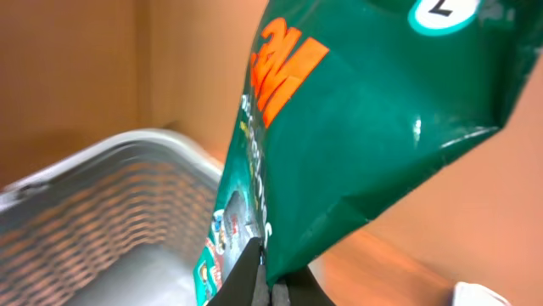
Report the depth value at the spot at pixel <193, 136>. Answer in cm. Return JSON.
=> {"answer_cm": 79.1}
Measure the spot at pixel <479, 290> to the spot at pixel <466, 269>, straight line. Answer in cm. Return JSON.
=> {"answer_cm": 6.1}
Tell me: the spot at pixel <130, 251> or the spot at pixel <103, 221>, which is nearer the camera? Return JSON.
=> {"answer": "spot at pixel <103, 221>"}
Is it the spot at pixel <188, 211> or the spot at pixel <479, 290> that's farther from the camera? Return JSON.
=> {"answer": "spot at pixel <479, 290>"}
